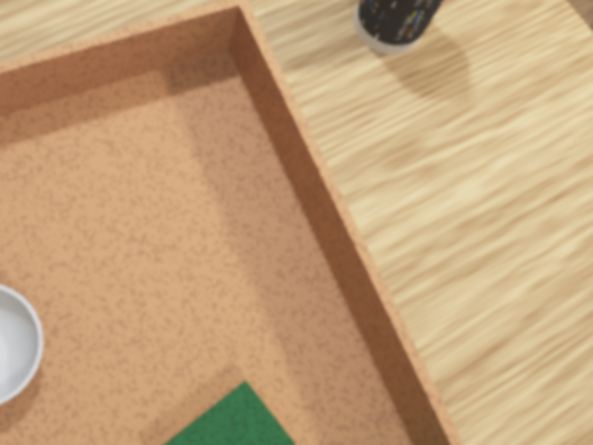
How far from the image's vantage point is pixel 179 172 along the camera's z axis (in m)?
0.758

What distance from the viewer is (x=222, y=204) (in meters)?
0.756

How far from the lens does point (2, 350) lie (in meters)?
0.669

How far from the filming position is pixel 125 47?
2.390ft

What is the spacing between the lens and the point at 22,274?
0.697m

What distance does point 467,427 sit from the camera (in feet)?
2.408

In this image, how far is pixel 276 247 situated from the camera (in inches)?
29.60
